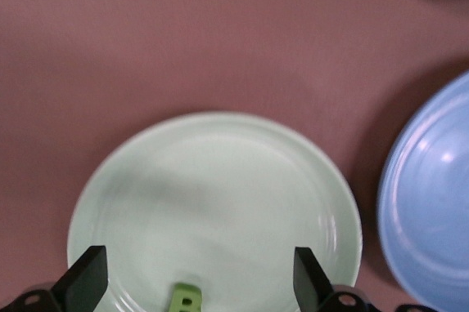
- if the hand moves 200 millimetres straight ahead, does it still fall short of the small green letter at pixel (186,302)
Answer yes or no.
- no
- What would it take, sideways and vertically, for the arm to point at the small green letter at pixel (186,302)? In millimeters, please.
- left by 15 millimetres; down by 62 millimetres
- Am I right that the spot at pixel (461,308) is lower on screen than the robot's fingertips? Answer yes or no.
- yes
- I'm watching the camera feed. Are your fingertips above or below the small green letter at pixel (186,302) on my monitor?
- above
